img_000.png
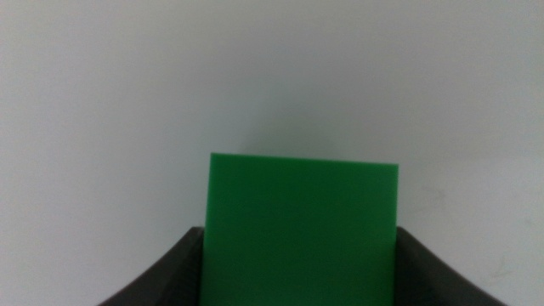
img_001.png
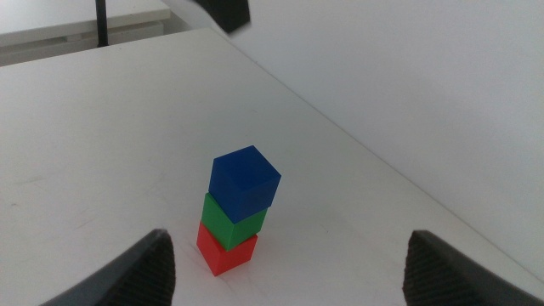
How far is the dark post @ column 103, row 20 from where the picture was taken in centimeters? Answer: About 76.5 cm from the camera.
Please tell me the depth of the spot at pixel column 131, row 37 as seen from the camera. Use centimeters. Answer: That's 89.7 cm.
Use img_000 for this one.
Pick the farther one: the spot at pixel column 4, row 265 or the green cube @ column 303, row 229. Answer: The more distant is the spot at pixel column 4, row 265.
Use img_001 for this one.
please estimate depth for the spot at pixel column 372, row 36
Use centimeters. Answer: Estimated at 62.1 cm.
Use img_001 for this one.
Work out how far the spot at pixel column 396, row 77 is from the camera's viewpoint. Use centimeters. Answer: 61.8 cm or so.
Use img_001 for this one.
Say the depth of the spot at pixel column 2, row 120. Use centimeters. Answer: I'd say 54.9 cm.
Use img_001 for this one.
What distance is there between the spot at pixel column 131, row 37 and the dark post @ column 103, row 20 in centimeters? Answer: Looks like 13.3 cm.
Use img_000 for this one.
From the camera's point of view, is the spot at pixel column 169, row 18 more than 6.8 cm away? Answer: yep
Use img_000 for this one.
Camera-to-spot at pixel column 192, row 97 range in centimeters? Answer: Looks like 15.0 cm.
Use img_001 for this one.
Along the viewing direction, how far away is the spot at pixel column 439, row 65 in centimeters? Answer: It's roughly 56.2 cm from the lens.
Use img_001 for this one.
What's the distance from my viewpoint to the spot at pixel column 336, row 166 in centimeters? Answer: 63.6 cm or so.
